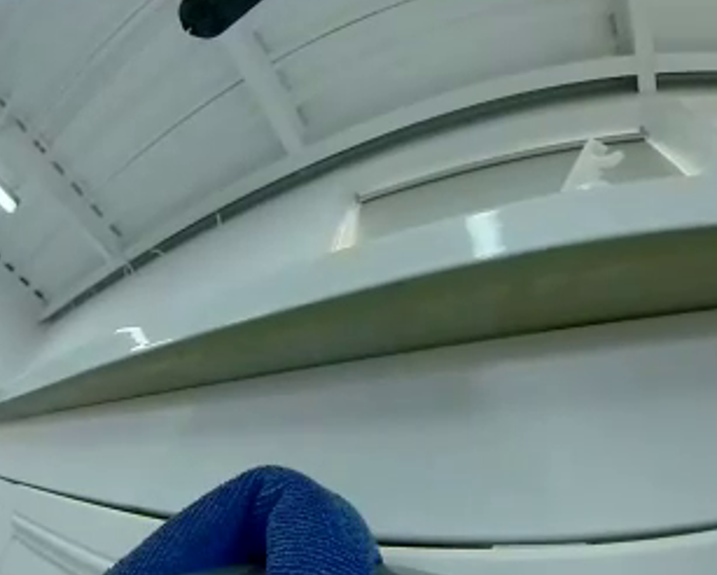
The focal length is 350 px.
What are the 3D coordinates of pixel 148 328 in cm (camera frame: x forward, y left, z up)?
(24.7, 16.3, -2.5)

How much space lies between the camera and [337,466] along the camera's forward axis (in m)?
0.141

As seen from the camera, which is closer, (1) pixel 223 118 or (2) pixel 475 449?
(2) pixel 475 449

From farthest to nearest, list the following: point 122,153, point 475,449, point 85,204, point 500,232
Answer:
point 85,204 > point 122,153 > point 500,232 > point 475,449

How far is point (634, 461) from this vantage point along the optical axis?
0.327 feet

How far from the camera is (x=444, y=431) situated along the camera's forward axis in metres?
0.138

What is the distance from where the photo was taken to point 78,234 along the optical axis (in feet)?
8.762

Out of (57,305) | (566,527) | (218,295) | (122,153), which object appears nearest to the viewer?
(566,527)

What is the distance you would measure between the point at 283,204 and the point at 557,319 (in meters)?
2.219

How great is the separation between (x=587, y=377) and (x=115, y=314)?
274.8cm

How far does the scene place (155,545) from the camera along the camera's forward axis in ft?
0.248

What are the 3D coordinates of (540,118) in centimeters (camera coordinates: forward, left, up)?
(175.3, -92.0, 89.8)

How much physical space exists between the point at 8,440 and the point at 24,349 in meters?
3.995

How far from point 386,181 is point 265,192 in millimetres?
847

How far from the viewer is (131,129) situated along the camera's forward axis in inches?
86.11

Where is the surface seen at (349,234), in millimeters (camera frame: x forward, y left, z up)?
(1787, 44, 261)

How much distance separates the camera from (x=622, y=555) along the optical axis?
0.249 feet

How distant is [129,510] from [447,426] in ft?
0.669

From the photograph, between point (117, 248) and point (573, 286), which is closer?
point (573, 286)

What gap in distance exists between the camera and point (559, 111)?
1.729m

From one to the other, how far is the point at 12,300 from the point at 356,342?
4611 millimetres

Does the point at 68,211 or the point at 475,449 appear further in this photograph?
the point at 68,211

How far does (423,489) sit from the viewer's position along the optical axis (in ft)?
0.394
